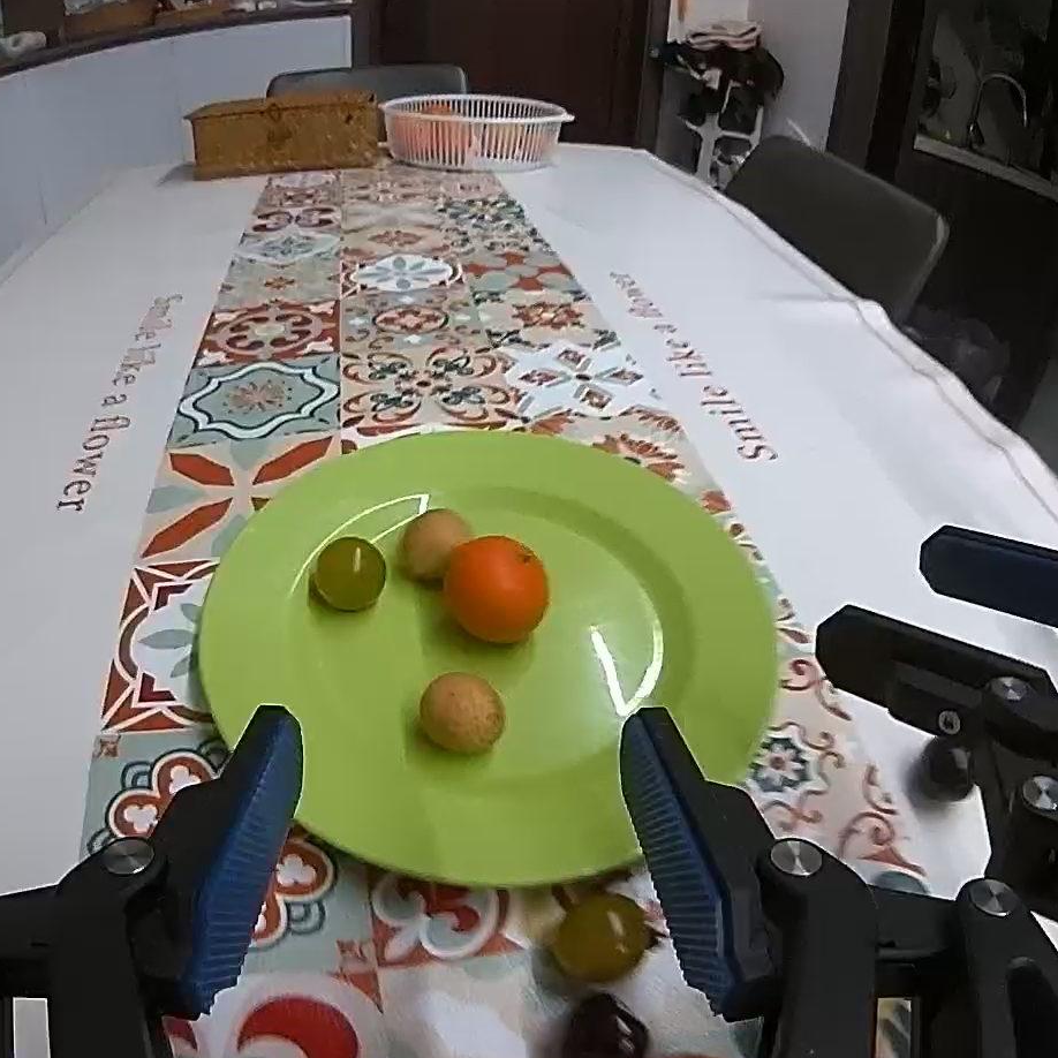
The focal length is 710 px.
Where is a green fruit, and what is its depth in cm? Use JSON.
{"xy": [350, 572], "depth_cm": 26.7}
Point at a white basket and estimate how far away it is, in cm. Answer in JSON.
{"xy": [427, 129], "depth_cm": 81.8}
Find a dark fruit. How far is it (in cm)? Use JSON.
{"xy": [606, 1040], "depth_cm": 14.5}
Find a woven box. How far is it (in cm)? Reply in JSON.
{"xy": [305, 129], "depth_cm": 80.7}
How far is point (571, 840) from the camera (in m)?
0.196
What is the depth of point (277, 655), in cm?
24.9
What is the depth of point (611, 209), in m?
0.728
